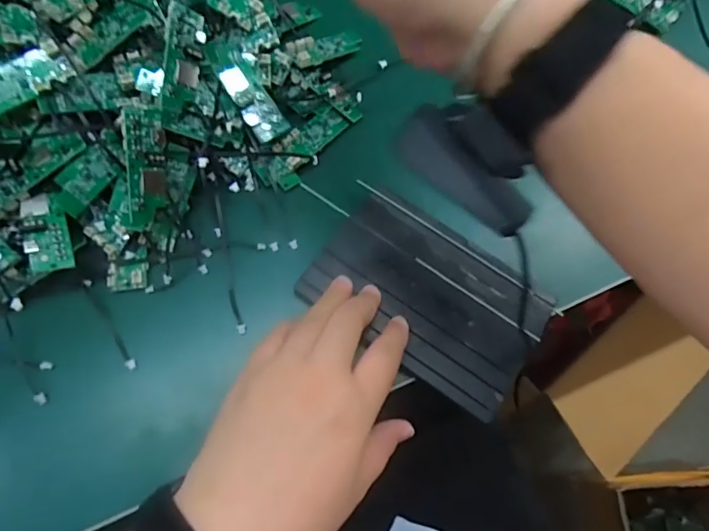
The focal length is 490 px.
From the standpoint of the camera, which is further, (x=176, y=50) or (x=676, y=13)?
(x=676, y=13)

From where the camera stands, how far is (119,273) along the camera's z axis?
0.315 metres

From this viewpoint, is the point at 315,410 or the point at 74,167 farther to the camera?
the point at 74,167

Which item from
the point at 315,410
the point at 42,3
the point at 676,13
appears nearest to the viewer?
the point at 315,410

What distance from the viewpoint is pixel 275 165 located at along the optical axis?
1.153 ft

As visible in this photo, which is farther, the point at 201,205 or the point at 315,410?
the point at 201,205

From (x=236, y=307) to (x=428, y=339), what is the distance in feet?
0.417

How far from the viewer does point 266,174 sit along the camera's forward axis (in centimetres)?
34.6

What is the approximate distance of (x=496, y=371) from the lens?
12.22 inches

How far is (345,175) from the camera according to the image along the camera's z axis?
35.5cm

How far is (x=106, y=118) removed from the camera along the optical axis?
0.300 metres

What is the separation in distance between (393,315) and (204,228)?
140 millimetres

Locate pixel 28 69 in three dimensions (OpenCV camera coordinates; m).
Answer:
(-0.193, -0.116, 0.290)

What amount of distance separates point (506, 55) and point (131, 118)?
0.724ft

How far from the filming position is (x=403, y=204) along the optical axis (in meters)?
0.346

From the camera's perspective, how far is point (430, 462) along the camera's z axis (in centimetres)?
40.5

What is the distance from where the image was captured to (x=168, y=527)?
216 mm

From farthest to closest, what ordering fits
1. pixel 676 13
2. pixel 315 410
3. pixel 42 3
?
pixel 676 13 > pixel 42 3 > pixel 315 410

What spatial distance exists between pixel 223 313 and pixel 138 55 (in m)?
0.177

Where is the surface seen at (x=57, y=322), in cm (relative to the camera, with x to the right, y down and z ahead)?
(-18.3, 3.5, 30.3)

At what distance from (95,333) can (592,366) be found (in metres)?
0.607

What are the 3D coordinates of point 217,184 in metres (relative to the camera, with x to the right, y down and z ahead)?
(-0.093, -0.056, 0.335)

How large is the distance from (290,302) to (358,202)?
85 mm
